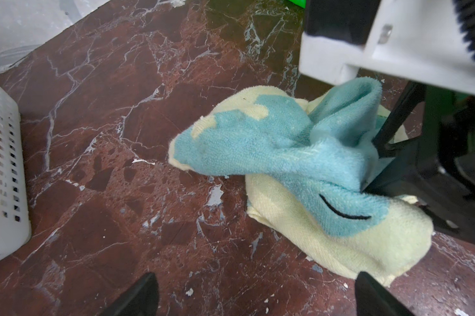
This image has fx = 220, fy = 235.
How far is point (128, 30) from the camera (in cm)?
31.7
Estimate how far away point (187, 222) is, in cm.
20.3
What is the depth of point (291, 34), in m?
0.273
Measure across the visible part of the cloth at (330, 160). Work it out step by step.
True size ≈ 16.0 cm
Edges: (233, 94), (432, 229)
Size in the image = √((432 - 233)² + (229 - 94)²) = 240 px
